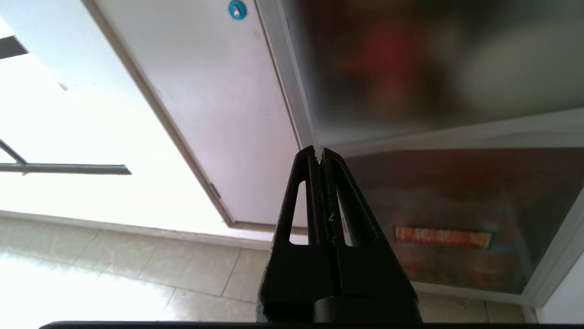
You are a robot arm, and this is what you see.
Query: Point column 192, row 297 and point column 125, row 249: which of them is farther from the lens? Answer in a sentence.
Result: Of point column 192, row 297 and point column 125, row 249, the one sitting further away is point column 125, row 249.
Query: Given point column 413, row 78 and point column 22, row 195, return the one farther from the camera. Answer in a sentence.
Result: Comparing point column 22, row 195 and point column 413, row 78, the more distant object is point column 22, row 195.
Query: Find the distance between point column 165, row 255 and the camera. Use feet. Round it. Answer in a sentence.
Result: The camera's distance to point column 165, row 255 comes out to 6ft.
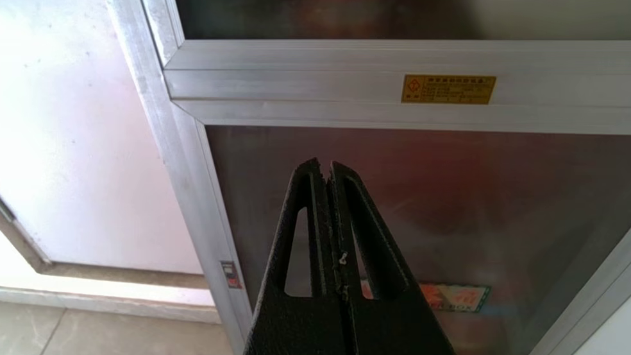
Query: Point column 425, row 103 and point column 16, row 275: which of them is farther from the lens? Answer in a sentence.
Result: Of point column 425, row 103 and point column 16, row 275, the one sitting further away is point column 16, row 275.
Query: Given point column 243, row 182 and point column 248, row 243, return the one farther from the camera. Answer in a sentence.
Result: Comparing point column 248, row 243 and point column 243, row 182, the more distant object is point column 248, row 243.
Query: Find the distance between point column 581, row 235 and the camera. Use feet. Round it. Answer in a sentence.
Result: The camera's distance to point column 581, row 235 comes out to 2ft.
